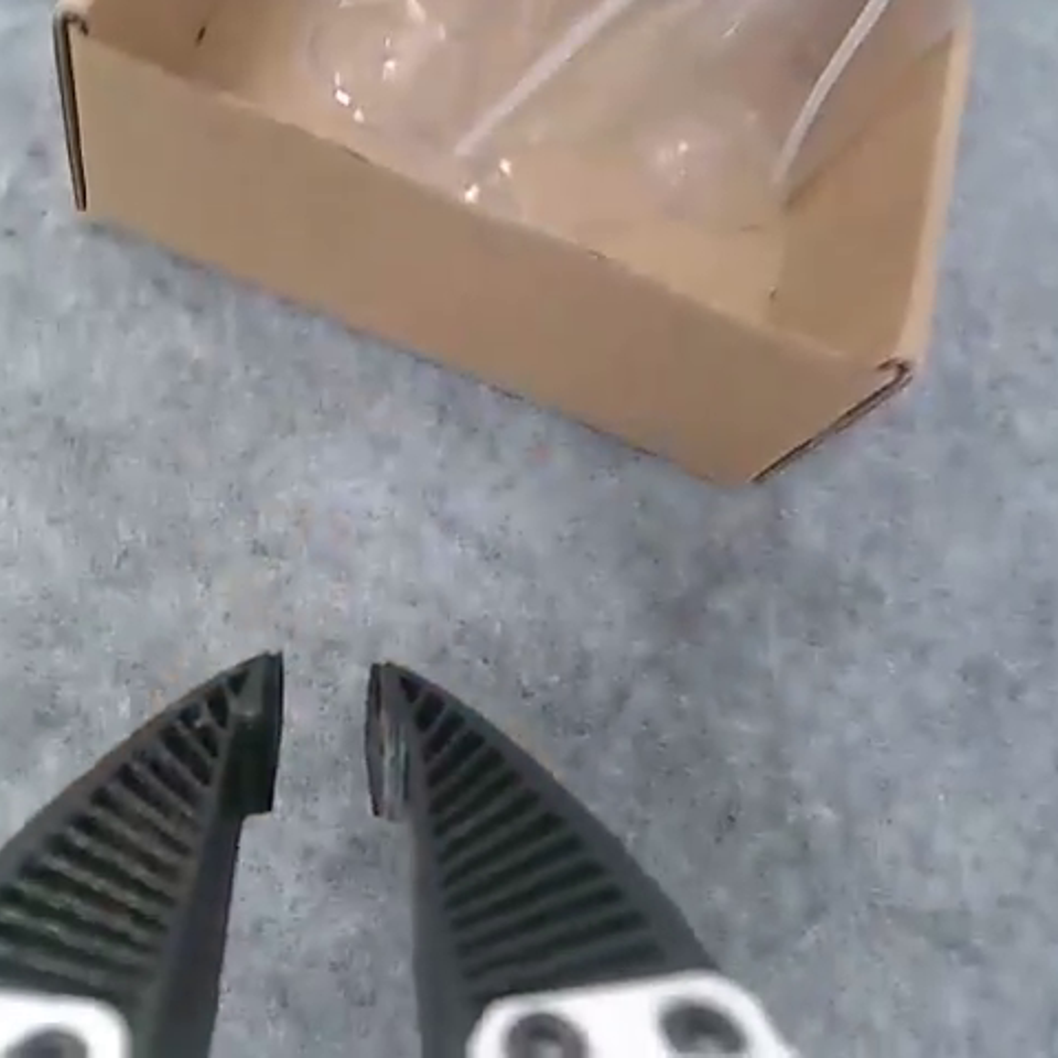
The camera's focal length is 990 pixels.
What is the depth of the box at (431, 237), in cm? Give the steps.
Real size ≈ 15.9 cm
Opposite edges: (119, 226), (936, 256)
Size in the image = √((936 − 119)² + (256 − 226)²) = 818 px
Depth = focal length × real size / size in the image = 990 × 15.9 / 818 = 19.2 cm
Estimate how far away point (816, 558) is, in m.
0.210
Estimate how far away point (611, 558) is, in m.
0.202
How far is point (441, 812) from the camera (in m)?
0.105
